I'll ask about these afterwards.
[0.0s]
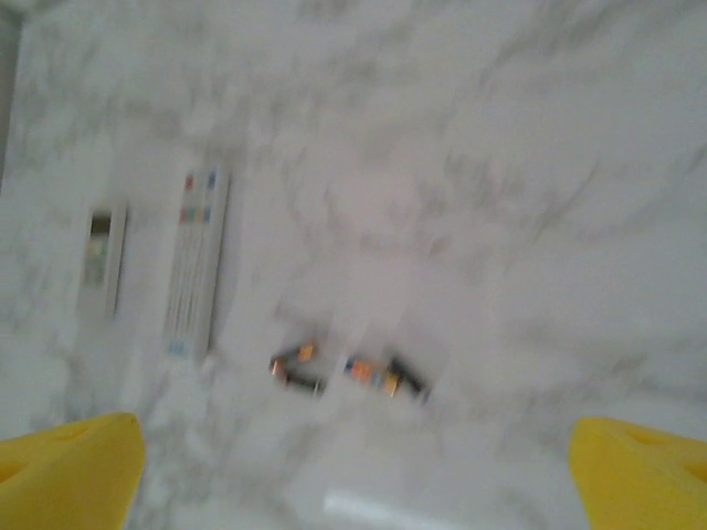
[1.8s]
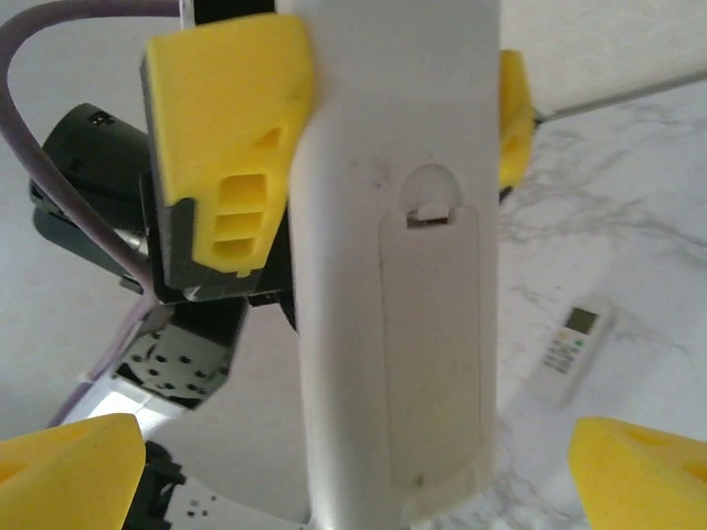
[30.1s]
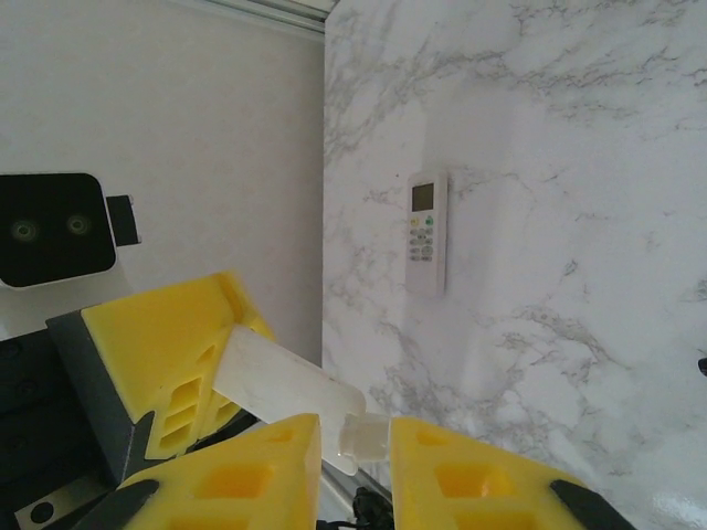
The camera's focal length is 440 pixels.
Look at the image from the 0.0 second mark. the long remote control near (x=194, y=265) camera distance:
40.9 centimeters
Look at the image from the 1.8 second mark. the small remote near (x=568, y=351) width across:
5.0 centimeters
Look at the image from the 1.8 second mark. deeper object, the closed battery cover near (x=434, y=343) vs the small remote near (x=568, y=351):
the small remote
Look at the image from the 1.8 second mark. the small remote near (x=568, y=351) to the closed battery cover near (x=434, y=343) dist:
48.2 centimeters
